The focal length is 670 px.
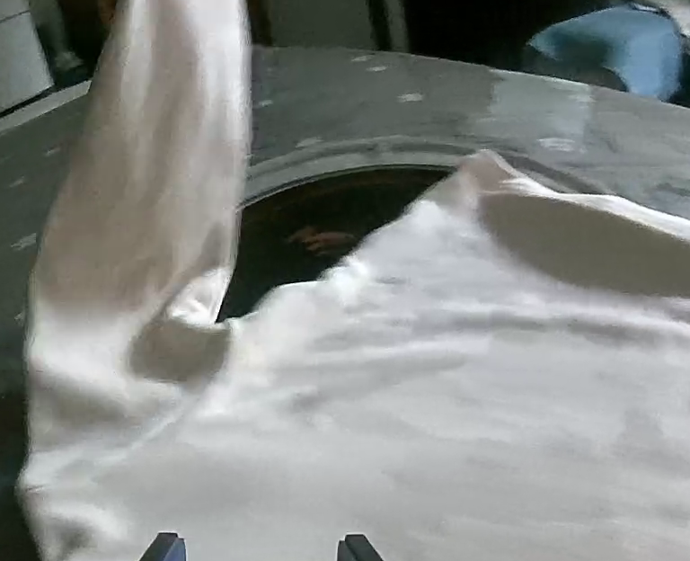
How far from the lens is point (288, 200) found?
1.380 ft

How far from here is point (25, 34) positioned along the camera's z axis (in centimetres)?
357.6

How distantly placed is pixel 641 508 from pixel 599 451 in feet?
0.090

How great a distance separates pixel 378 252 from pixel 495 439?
139 millimetres

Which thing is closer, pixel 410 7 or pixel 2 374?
pixel 2 374

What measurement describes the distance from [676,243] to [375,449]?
17.9 cm

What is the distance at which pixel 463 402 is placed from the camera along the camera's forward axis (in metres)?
0.240

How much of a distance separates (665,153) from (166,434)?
0.376m

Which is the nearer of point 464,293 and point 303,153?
point 464,293

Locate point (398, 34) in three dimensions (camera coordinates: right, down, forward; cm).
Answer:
(22.4, -95.5, 247.2)

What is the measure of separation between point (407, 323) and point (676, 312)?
12.1 centimetres

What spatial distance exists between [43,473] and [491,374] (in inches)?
6.83

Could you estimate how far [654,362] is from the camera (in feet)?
0.793

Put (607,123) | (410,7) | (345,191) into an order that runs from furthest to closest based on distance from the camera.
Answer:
(410,7) → (607,123) → (345,191)

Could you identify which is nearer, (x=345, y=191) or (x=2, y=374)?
(x=2, y=374)

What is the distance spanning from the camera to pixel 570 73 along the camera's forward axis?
1.224m

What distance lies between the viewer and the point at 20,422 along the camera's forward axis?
0.861 feet

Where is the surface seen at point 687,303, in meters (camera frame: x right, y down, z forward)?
(0.153, 0.005, 0.270)

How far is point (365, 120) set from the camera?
0.525m

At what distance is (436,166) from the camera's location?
1.422ft

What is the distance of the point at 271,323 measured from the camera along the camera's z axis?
0.288 m

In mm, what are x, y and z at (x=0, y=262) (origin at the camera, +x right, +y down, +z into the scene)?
(-227, -18, 404)

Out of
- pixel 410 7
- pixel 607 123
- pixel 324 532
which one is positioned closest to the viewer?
pixel 324 532
